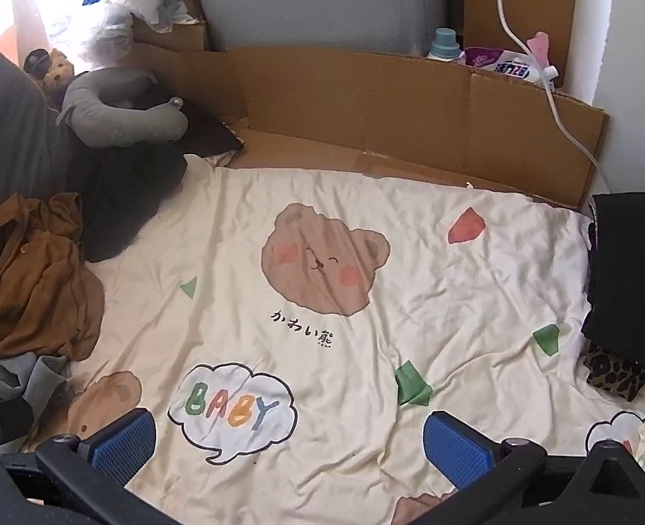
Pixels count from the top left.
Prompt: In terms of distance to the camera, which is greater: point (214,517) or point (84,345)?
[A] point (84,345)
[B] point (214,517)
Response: [A] point (84,345)

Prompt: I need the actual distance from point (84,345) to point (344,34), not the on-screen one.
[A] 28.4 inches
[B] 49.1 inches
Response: [A] 28.4 inches

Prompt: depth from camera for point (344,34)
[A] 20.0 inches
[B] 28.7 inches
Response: [B] 28.7 inches

